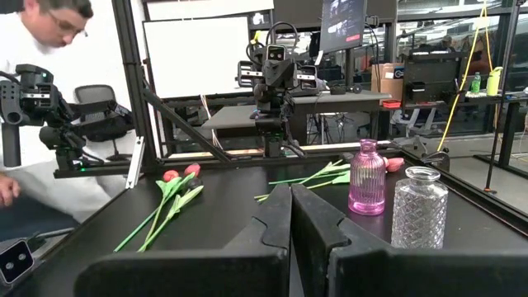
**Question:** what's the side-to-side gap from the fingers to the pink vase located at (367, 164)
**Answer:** Probably 15.5 centimeters to the right.

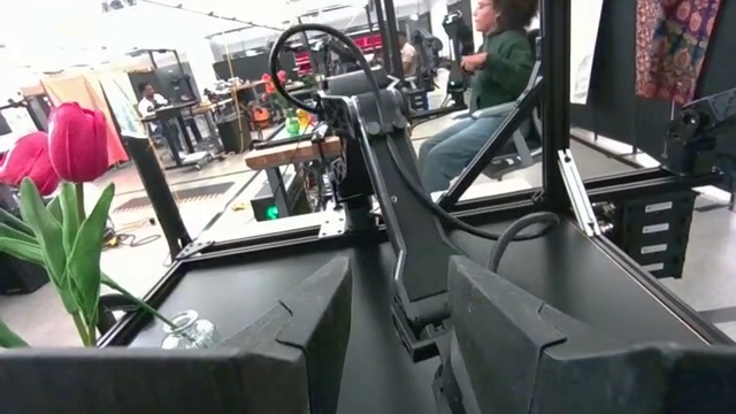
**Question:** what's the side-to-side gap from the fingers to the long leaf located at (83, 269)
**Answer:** Probably 20.1 centimeters to the left.

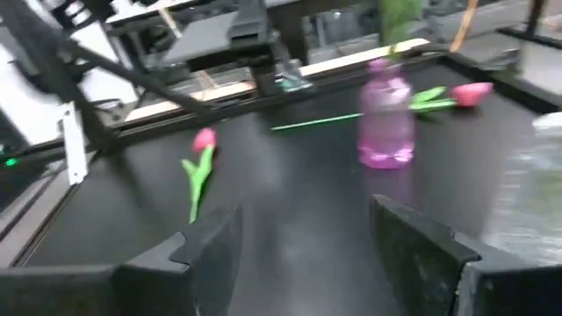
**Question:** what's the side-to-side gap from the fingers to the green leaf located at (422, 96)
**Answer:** Probably 20.8 centimeters to the right.

